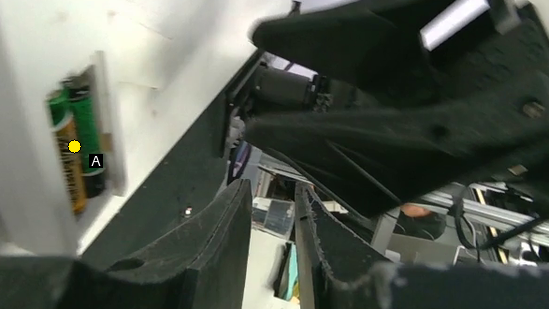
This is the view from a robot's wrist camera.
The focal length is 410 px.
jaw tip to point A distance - 6.8 cm
